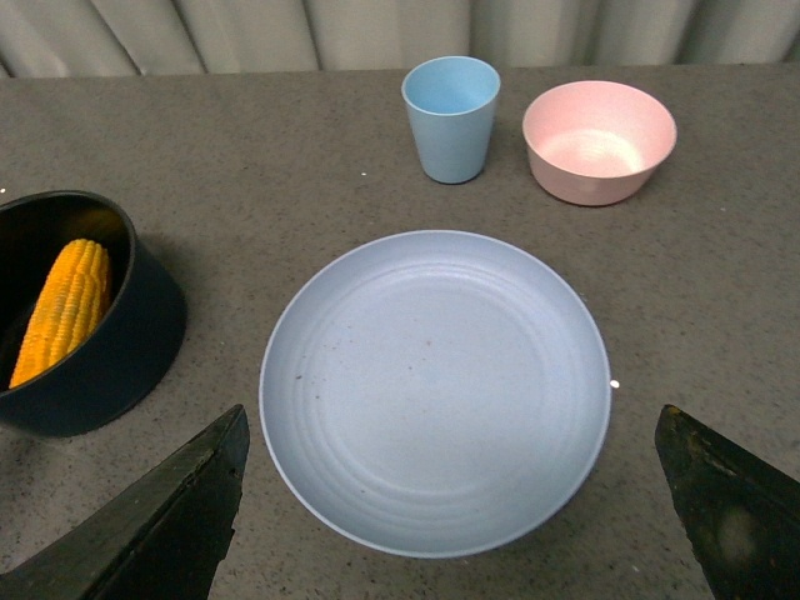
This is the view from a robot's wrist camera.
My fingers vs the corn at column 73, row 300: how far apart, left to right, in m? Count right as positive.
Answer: -0.248
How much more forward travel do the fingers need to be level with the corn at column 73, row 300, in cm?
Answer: 23.8
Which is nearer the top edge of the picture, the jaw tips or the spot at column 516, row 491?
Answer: the jaw tips
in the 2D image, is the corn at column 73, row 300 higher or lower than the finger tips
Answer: higher
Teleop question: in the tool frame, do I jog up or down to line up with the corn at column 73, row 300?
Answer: down
